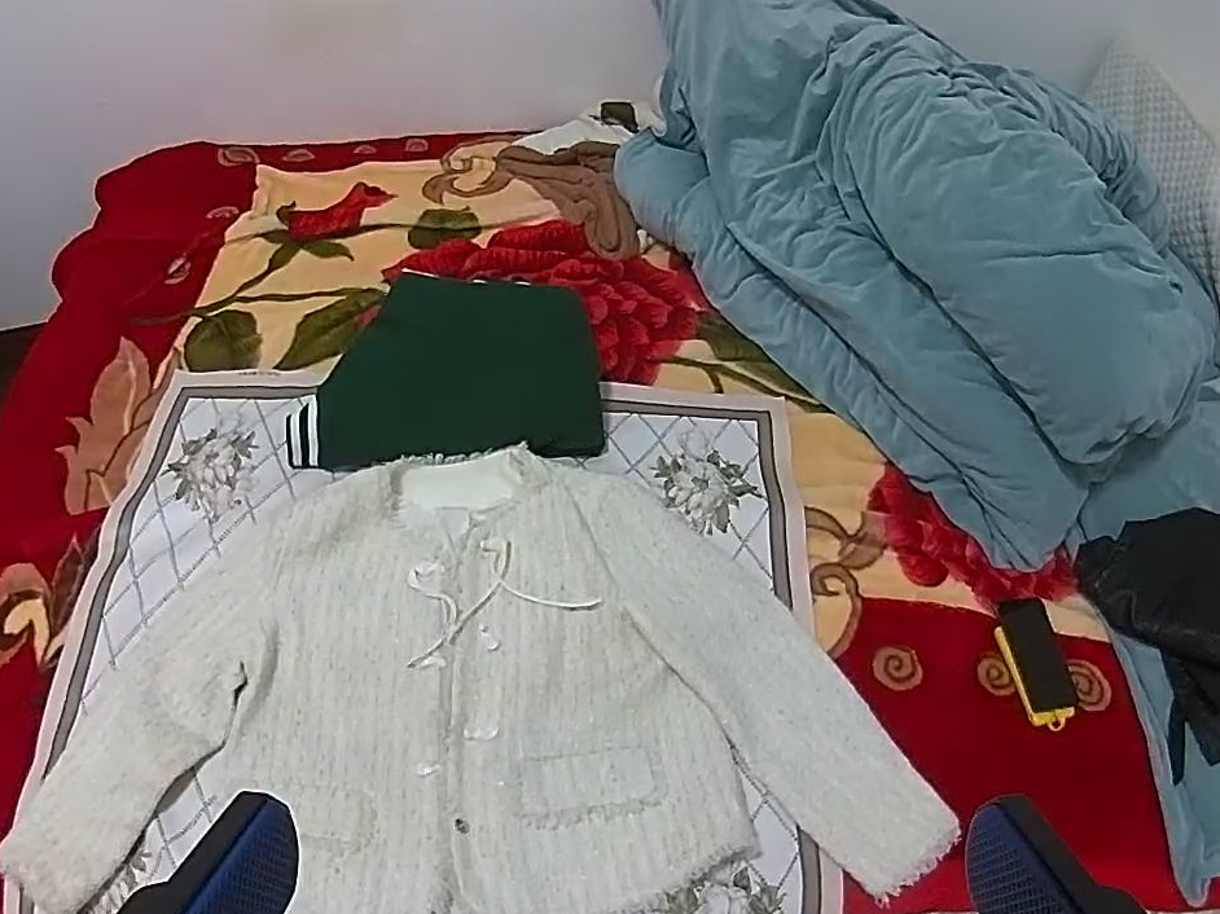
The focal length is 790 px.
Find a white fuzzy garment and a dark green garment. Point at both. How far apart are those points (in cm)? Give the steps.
White fuzzy garment: at (512, 710), depth ≈ 76.7 cm
Dark green garment: at (455, 365), depth ≈ 92.7 cm
Offset in the image plane ≈ 39.9 cm
Depth offset = 92.7 - 76.7 = 16.0 cm
Total distance = sqrt(offset in the image plane^2 + depth offset^2) = sqrt(39.9^2 + 16.0^2) = 43.0 cm
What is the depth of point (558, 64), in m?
1.24
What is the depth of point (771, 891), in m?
0.69
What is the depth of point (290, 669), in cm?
75.8
